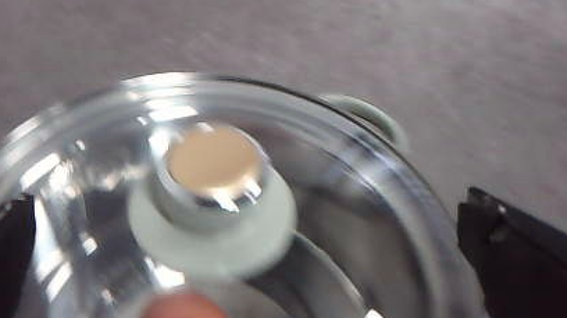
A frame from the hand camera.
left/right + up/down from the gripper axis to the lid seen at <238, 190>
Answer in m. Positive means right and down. [-0.005, 0.058]
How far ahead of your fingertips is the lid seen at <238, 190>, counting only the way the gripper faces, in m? 0.107
